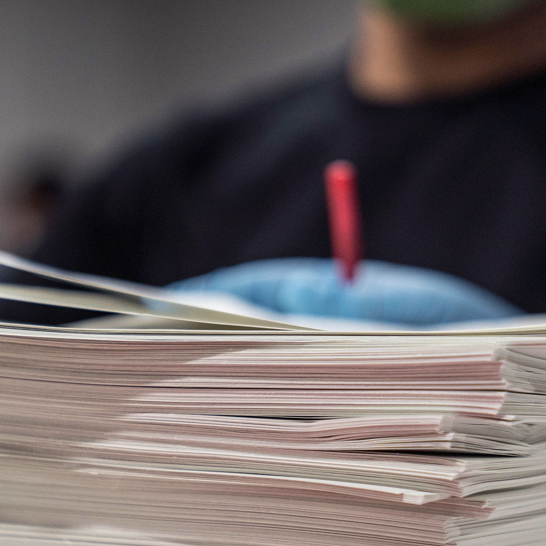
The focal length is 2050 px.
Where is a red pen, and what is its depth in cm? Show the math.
Pixel: (343, 217)
Edges: (339, 159), (349, 281)
Span in the image = sqrt((349 - 339)**2 + (281 - 159)**2) = 122 px
Actual span ~ 6.0 cm
Distance = focal length * actual span / span in the image = 2050 * 6.0 / 122 = 100.8 cm
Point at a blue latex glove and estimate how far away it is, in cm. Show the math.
Pixel: (355, 298)
Edges: (171, 286), (519, 313)
Span in the image = sqrt((519 - 171)**2 + (313 - 286)**2) = 349 px
Actual span ~ 19.2 cm
Distance = focal length * actual span / span in the image = 2050 * 19.2 / 349 = 112.8 cm
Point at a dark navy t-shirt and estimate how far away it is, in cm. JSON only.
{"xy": [513, 176], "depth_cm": 138.1}
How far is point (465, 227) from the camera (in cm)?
139.1
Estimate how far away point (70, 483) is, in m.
0.824
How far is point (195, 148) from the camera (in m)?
1.531
